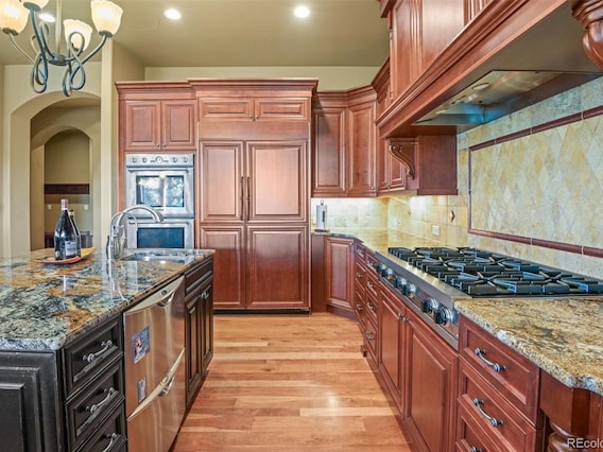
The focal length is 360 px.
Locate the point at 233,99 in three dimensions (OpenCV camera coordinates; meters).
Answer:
(-0.74, -1.37, 3.90)

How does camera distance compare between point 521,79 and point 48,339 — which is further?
point 521,79

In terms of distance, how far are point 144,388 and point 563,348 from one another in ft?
4.61

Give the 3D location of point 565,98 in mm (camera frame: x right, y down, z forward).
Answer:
(1147, -557, 1598)

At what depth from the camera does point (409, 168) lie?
268cm

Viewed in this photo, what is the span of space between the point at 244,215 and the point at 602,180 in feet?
10.1

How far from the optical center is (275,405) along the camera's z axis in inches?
87.6

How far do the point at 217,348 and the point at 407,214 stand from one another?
2234mm

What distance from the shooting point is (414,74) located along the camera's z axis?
1964mm

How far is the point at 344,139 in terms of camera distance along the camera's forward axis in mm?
4176

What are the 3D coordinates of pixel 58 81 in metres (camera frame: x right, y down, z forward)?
(-2.99, -1.79, 4.43)

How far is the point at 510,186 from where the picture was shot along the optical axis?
6.59 ft

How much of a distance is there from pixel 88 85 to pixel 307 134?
277 centimetres

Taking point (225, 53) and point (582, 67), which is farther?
point (225, 53)

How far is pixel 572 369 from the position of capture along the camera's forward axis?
0.71m

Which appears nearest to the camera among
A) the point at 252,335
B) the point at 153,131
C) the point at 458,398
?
the point at 458,398

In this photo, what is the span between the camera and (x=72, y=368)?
98 centimetres

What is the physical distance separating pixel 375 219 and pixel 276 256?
135 centimetres

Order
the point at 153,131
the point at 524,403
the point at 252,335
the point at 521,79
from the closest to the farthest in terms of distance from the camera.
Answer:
the point at 524,403, the point at 521,79, the point at 252,335, the point at 153,131

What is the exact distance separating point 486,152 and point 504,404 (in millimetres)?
1683

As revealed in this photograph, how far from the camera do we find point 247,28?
3.66 metres

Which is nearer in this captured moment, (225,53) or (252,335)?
(252,335)

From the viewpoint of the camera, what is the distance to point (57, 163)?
799 cm
